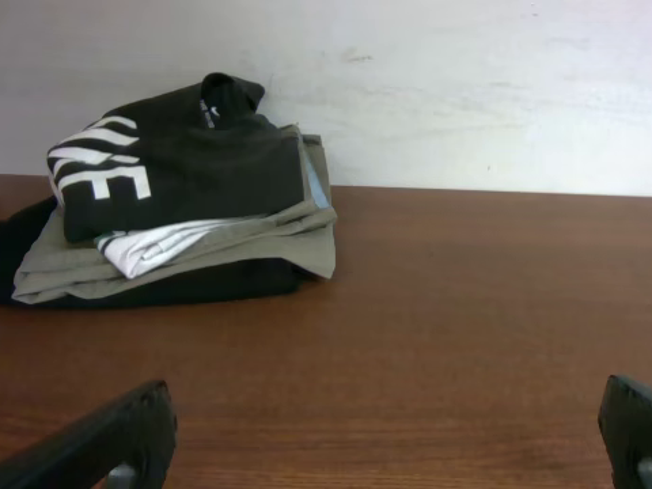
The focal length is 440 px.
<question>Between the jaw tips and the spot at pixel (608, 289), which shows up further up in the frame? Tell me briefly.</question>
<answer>The spot at pixel (608, 289) is further up in the frame.</answer>
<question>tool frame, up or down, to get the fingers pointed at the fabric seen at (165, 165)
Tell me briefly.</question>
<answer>Go down.</answer>
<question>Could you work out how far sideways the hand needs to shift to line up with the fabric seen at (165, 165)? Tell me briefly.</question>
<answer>For the fabric seen at (165, 165): 0.216 m to the left.</answer>
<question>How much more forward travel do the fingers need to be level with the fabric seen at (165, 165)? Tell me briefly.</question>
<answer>About 0.338 m along the axis.</answer>
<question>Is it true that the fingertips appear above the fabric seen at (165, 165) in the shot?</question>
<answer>No.</answer>
